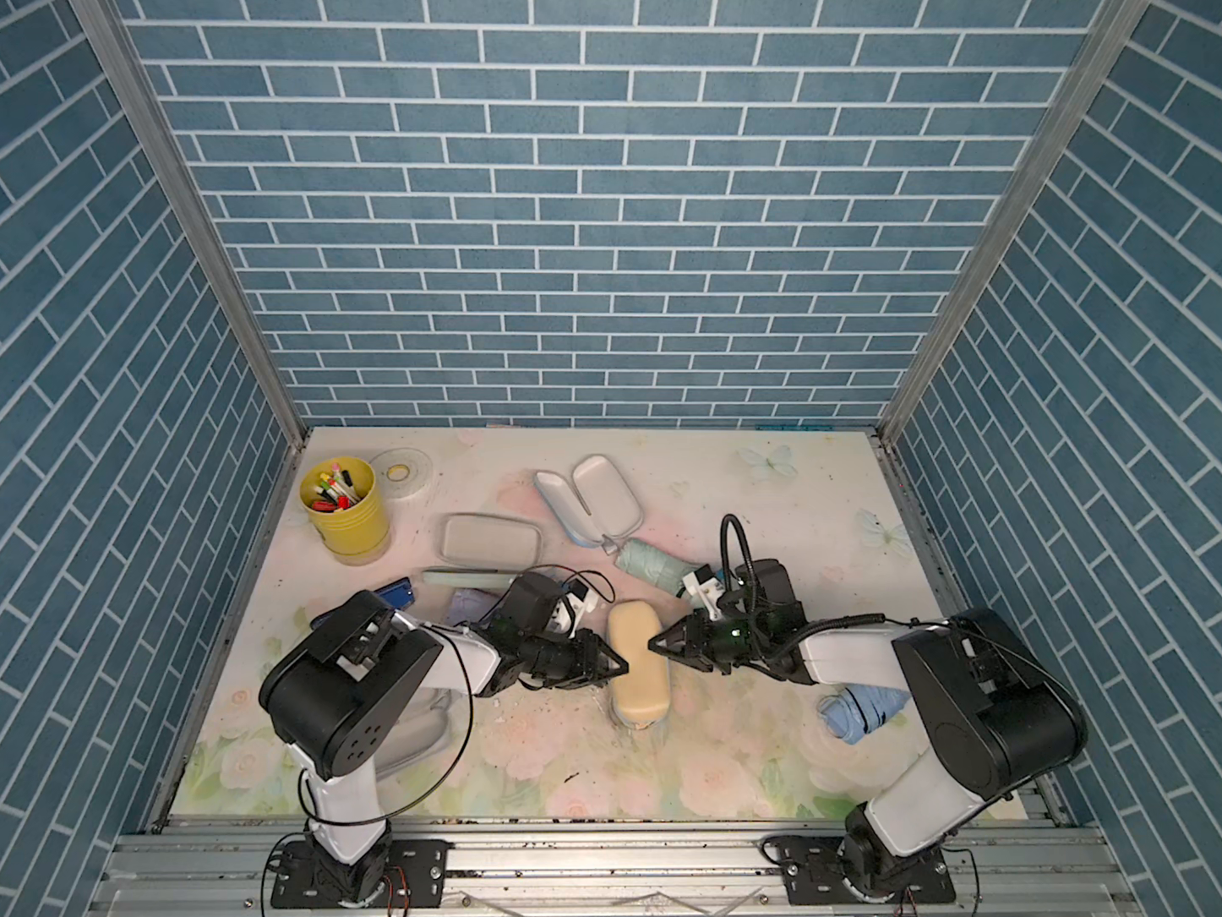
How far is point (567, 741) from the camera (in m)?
0.861
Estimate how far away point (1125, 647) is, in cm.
74.4
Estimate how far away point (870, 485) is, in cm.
117.4
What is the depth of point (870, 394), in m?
1.213
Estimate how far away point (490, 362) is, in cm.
114.8
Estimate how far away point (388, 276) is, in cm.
101.3
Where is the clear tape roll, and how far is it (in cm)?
(400, 473), 116.5 cm
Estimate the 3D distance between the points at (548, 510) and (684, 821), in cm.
50.9
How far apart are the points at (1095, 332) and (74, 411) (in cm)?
123.4
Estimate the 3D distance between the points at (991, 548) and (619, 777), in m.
0.682
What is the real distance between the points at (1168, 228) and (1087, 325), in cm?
13.3
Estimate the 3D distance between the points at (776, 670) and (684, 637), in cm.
15.4
